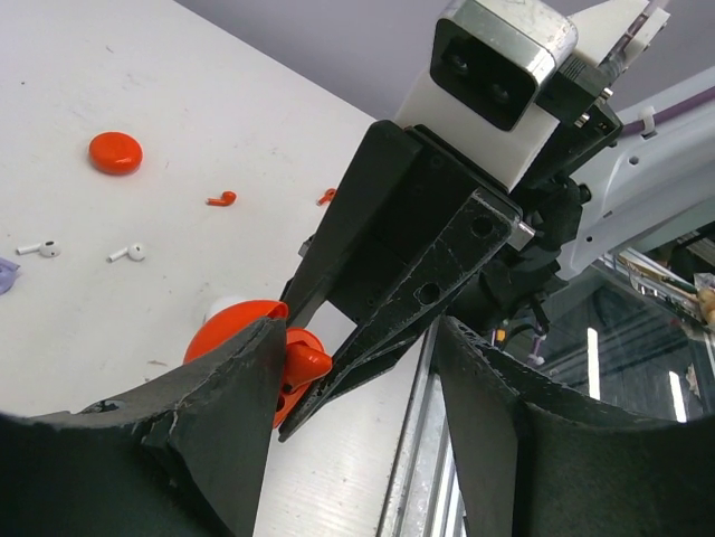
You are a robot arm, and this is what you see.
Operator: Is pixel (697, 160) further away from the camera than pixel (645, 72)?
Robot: no
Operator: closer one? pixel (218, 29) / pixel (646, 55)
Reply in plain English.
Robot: Between pixel (218, 29) and pixel (646, 55), the one more in the foreground is pixel (646, 55).
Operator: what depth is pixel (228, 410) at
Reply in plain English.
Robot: The range from the camera to pixel (228, 410) is 9.1 cm.
